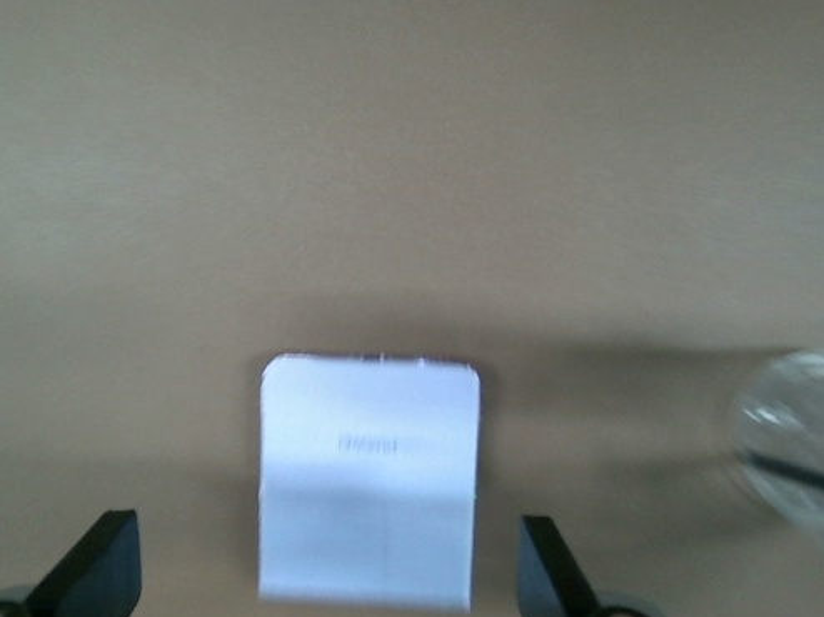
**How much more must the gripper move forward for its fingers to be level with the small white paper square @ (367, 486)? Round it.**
2 inches.

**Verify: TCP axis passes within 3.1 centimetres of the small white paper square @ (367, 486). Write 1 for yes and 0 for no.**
1

